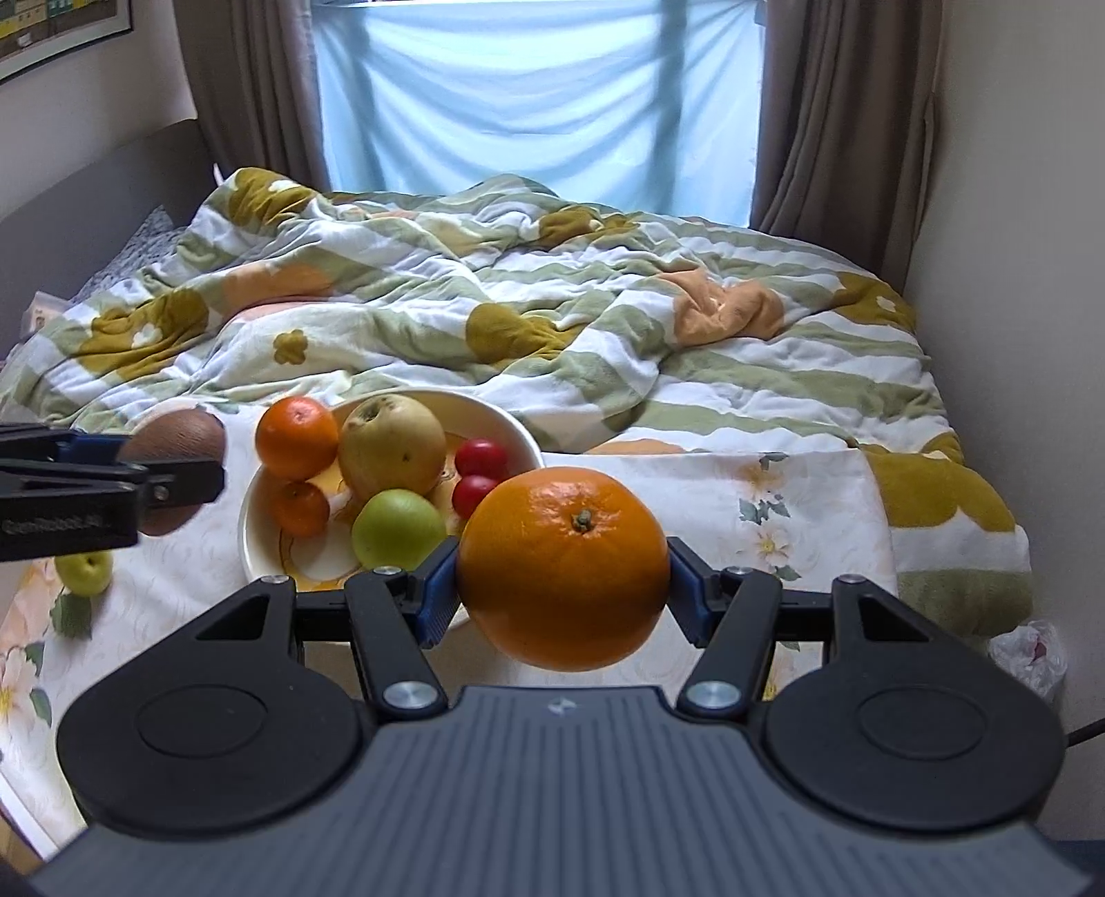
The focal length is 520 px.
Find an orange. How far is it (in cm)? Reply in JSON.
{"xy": [561, 562], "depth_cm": 10.4}
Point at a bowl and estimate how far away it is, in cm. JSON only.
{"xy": [320, 562], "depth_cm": 28.9}
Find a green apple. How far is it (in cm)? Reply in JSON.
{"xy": [397, 530], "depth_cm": 25.4}
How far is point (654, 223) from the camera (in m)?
1.051
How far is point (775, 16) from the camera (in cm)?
82.3
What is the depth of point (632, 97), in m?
1.181
